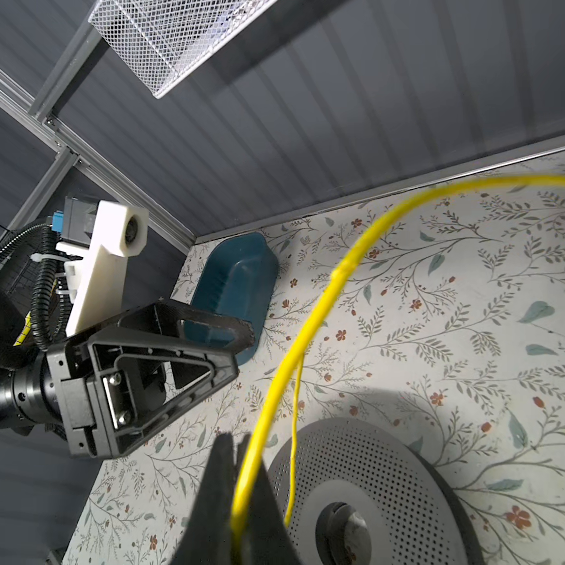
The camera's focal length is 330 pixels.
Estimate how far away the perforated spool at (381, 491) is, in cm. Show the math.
Actual span: about 13.6 cm
Opposite edges: (296, 491), (441, 491)
Span in the image = 441 - 296 = 145 px
Depth = focal length * actual span / span in the image = 330 * 13.6 / 145 = 31.0 cm
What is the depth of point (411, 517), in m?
0.276
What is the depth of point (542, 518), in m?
0.271
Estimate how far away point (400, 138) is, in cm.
51.1
